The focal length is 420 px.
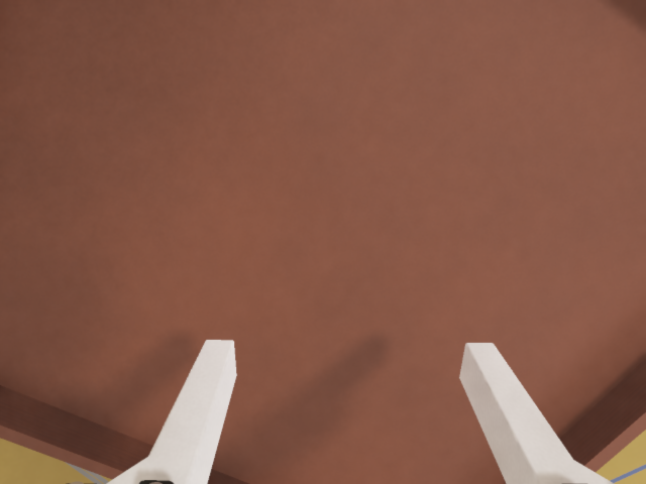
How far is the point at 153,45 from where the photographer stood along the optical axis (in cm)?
13.3

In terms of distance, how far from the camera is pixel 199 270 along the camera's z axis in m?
0.16

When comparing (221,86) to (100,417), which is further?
(100,417)

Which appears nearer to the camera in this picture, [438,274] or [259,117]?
[259,117]

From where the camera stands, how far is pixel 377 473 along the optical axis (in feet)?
0.67

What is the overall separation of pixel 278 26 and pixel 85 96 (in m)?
0.07

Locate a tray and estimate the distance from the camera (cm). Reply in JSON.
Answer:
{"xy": [321, 227], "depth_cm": 15.6}

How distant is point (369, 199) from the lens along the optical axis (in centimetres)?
15.2

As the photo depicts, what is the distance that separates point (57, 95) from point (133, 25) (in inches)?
1.39

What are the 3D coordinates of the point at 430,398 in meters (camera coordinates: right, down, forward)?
(0.048, 0.070, 0.188)

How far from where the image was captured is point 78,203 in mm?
152

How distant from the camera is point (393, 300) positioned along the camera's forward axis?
6.63 inches

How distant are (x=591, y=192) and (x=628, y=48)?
0.05 m

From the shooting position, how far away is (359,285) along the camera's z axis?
16.6cm

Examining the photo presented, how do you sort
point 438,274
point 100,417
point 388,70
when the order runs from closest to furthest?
point 388,70, point 438,274, point 100,417

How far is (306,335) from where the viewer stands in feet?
0.57

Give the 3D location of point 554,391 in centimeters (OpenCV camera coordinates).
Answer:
(10.3, 6.6, 18.6)

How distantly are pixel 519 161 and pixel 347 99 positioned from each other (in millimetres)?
64
